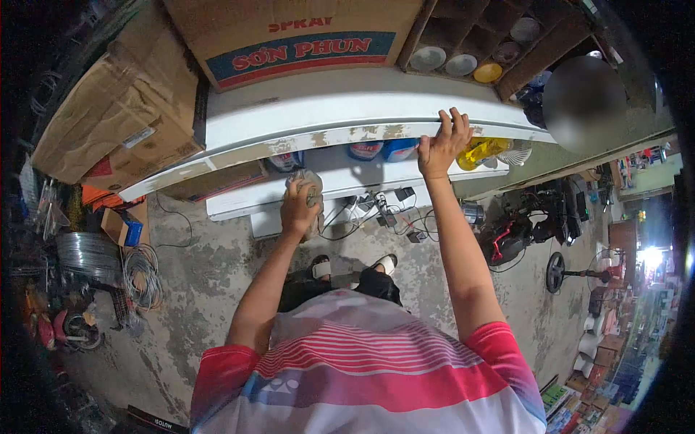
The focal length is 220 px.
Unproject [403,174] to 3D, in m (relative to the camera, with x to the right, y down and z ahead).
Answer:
(0.171, -0.157, 0.670)

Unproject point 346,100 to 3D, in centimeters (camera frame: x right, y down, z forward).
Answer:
(-0.2, -17.4, 27.9)

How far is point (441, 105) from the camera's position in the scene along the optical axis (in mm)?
301

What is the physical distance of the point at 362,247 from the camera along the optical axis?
1292 millimetres

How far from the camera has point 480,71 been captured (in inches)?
11.48

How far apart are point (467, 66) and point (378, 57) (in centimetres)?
16.9

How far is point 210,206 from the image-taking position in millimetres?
598

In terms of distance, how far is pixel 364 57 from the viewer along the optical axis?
0.255 meters

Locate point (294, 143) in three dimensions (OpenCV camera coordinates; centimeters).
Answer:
(-7.2, -10.8, 27.7)

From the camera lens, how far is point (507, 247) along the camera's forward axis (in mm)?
1019

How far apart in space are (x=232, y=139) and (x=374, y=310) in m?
0.335

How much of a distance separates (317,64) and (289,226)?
1.018ft

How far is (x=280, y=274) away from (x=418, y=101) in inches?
15.31

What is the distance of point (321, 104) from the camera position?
271mm

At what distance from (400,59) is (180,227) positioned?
1.436 m

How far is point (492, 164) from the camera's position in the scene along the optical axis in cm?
74.0

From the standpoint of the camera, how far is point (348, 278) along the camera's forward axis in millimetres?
1263

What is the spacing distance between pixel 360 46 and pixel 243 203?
535 mm
